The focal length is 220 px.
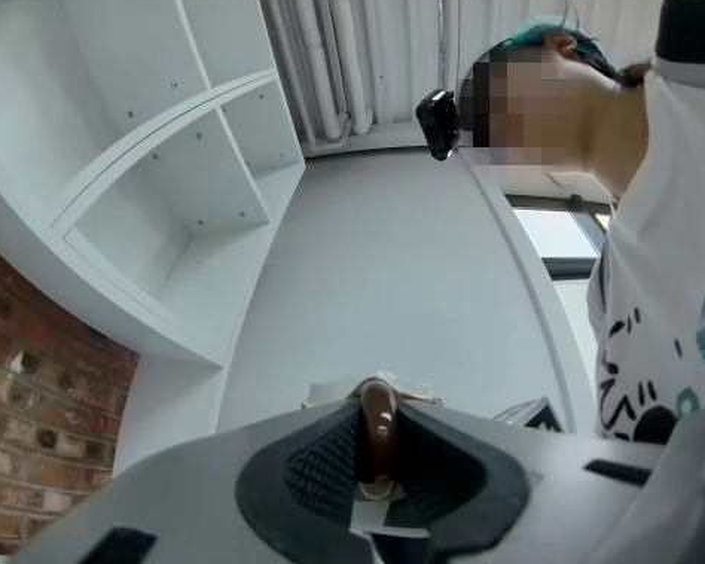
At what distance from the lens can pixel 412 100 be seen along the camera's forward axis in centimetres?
127.5

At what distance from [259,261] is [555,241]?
164.5cm

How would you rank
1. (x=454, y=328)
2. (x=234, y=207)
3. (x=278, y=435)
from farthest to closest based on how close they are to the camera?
(x=454, y=328), (x=234, y=207), (x=278, y=435)

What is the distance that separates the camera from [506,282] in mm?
673

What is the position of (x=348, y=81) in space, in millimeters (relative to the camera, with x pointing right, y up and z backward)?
(-40, 994, -907)

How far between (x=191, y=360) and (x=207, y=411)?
0.282ft

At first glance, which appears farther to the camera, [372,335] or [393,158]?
[393,158]

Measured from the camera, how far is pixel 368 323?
67.9cm

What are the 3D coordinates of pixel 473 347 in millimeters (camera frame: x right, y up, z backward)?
(343, -187, -570)

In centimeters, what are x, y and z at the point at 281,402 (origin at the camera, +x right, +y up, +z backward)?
(-20.4, -33.7, -57.8)

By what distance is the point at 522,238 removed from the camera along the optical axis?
2.484 ft

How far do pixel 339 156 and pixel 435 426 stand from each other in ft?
5.534

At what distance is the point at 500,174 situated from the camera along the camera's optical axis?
126.2 centimetres

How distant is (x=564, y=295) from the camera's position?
859 mm

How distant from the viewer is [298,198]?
1.201m

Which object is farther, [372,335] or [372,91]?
[372,91]

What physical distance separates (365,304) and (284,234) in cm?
54.8

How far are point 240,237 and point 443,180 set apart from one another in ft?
3.495

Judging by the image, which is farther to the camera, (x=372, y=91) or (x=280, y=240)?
(x=372, y=91)

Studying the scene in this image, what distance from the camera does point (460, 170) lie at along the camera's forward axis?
45.50 inches

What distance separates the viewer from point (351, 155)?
57.60 inches

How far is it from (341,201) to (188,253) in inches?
30.75

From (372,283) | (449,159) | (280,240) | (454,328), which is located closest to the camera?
(454,328)
